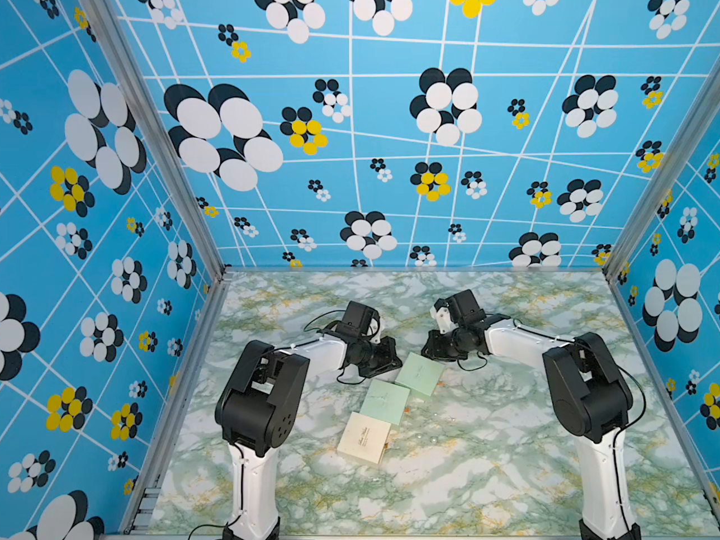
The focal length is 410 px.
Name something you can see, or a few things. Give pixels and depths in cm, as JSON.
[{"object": "beige drawer jewelry box", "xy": [364, 439], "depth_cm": 86.7}]
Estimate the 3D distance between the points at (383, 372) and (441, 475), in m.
0.247
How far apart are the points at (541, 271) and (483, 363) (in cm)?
40.0
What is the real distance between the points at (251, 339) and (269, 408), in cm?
57.3
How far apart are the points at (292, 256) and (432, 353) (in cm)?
56.4
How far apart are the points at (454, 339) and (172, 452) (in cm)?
66.1
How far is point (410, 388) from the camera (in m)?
0.942
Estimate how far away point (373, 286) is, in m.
1.191
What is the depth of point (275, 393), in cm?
54.6
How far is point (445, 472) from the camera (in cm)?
86.2
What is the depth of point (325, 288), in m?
1.186
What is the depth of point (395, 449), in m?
0.890
